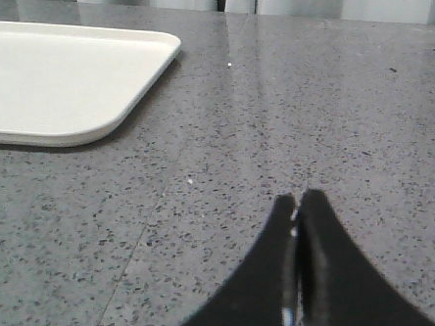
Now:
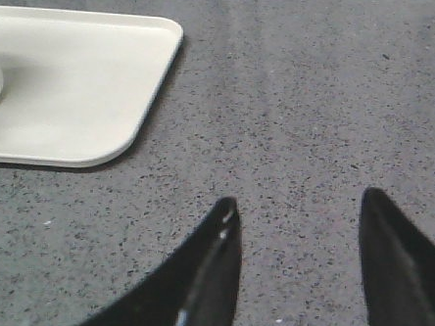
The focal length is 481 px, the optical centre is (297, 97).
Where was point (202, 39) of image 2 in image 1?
[200, 54]
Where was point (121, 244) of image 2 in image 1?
[95, 215]
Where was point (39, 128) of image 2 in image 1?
[17, 115]
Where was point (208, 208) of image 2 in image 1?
[200, 185]
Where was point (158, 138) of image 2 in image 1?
[147, 126]
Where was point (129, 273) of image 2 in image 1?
[101, 242]
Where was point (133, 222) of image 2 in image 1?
[112, 196]
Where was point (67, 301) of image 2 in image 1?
[21, 268]
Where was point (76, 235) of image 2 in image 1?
[44, 206]
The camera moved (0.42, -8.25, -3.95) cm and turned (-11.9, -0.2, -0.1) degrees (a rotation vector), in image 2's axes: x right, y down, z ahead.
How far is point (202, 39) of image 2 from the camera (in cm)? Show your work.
Same point in image 1: (200, 54)
Lens distortion: small
Without the rotation = (200, 54) rotated by (11.9, 0.2, 0.1) degrees = (198, -50)
Disparity in y = -50 - 39 = -89 px
Pixels from centre = -50 - 97 = -147 px
Depth = (focal length * move down - pixels from centre * move ahead) / disparity = (481 * (-8.25) - (-147) * (-3.95)) / (-89) = (-3968.25 - 580.65) / (-89) = -4548.9 / (-89) = 51.1 cm
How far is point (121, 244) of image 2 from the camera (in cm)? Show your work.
Same point in image 1: (95, 215)
Lens distortion: small
Without the rotation = (95, 215) rotated by (11.9, 0.2, 0.1) degrees = (103, 112)
Disparity in y = 112 - 244 = -132 px
Pixels from centre = 112 - 97 = 15 px
Depth = (focal length * move down - pixels from centre * move ahead) / disparity = (481 * (-8.25) - 15 * (-3.95)) / (-132) = (-3968.25 - (-59.25)) / (-132) = -3909 / (-132) = 29.6 cm
